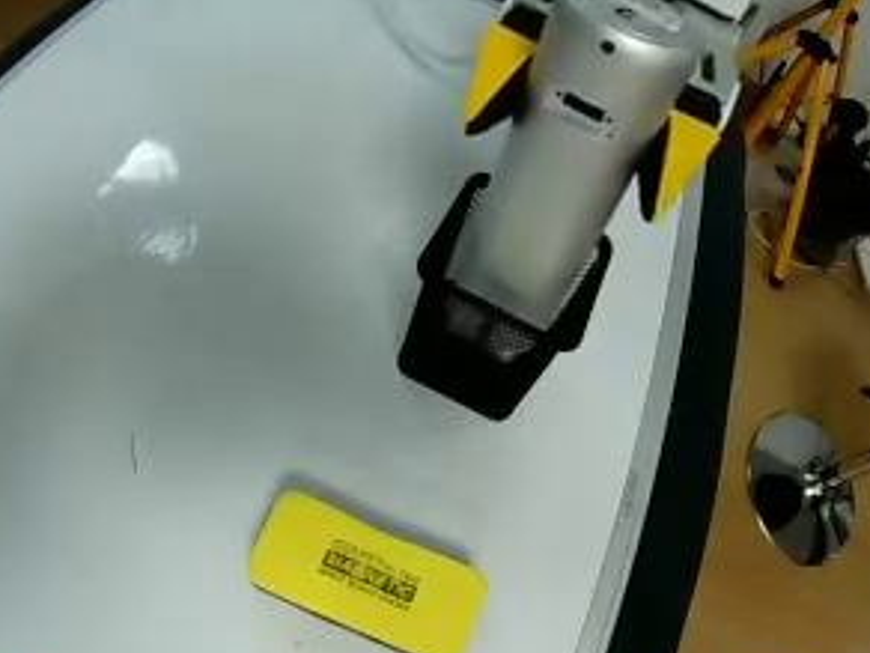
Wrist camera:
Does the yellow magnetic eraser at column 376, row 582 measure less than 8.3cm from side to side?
yes
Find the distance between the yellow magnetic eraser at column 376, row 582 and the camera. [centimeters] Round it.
28cm
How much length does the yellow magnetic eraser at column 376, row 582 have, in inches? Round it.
4in
